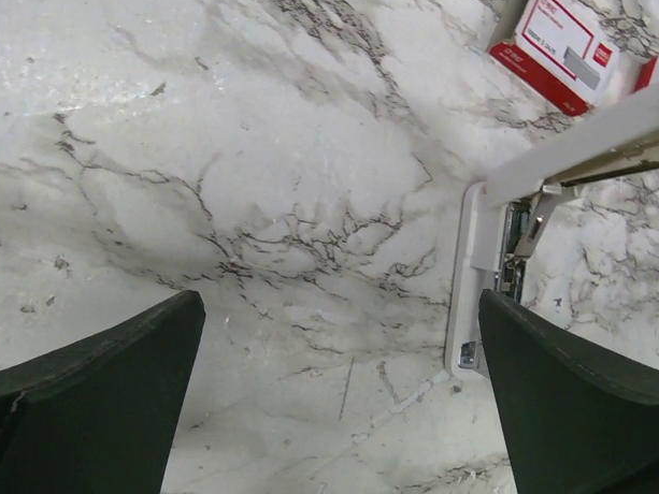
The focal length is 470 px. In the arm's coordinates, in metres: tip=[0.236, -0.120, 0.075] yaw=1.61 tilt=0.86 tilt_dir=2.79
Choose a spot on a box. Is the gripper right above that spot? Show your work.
Box: at (556, 48)
Where the gripper would land: (285, 270)
Offset right in the picture ≈ 0.135 m
Offset up in the picture ≈ 0.108 m
Picture right, in the arm's axes = (cos(yaw), sin(yaw)) = (cos(1.61), sin(1.61)) = (-0.039, 0.999)
Picture up, in the arm's axes = (-sin(yaw), cos(yaw)) = (-0.999, -0.039)
Move = offset right × picture right + offset up × picture up = 0.135 × (-0.039, 0.999) + 0.108 × (-0.999, -0.039) = (-0.113, 0.131) m
Target = tip + move = (0.236, -0.120) + (-0.113, 0.131) = (0.123, 0.011) m
Distance to move = √((-0.113)² + 0.131²) = 0.173 m
Lined up (within 0.02 m)? 0.173 ≥ 0.02, so no
